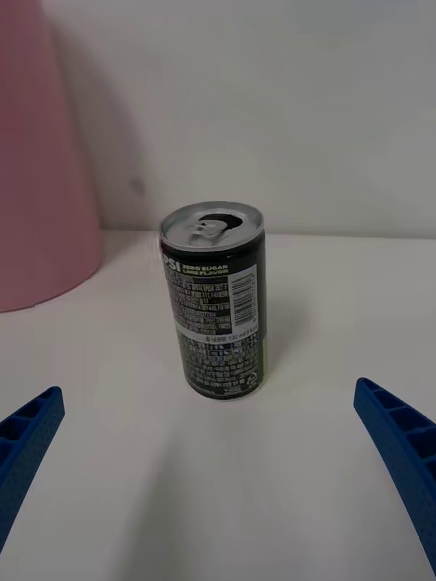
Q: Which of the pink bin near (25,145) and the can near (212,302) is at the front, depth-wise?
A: The can
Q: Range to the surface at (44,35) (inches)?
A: About 10.9 inches
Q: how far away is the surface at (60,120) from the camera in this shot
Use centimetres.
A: About 30.0 centimetres
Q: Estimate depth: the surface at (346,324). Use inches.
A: About 11.0 inches
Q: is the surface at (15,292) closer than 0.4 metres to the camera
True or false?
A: True
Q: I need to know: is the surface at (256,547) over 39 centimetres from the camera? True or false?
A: False
